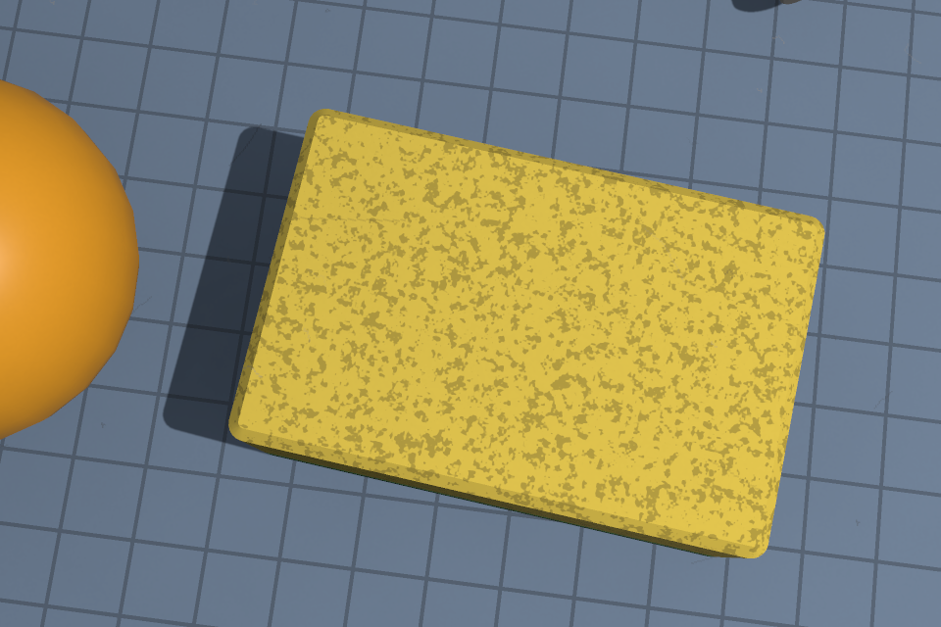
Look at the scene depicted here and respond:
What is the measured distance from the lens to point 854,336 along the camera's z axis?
255 mm

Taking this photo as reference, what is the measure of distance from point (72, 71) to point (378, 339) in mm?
100

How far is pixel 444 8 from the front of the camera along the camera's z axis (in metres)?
0.268

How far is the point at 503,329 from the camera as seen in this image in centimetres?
21.8

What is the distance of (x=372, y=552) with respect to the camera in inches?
9.71

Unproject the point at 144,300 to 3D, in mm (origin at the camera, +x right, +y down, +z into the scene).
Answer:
(-67, -3, 256)

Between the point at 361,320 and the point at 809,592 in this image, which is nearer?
the point at 361,320

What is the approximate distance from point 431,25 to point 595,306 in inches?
3.27

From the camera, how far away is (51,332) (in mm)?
207

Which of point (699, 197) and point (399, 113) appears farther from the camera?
point (399, 113)

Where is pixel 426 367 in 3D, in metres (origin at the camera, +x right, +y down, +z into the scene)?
(-0.008, 0.009, 0.216)

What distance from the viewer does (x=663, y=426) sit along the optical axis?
8.45 inches

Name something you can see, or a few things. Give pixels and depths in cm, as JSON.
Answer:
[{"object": "sponge", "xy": [531, 335], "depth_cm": 21.7}]

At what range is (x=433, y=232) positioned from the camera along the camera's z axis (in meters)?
0.221

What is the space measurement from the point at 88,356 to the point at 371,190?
5.7 centimetres

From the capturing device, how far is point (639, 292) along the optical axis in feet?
0.718

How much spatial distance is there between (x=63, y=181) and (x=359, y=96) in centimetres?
7.5
